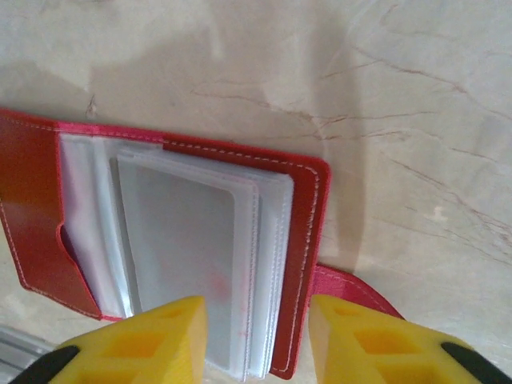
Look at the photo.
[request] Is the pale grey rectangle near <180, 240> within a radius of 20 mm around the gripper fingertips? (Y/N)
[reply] N
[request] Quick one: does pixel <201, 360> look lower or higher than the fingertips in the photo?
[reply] lower
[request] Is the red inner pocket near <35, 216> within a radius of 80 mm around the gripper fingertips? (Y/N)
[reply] N
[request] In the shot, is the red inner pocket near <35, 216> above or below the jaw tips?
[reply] above
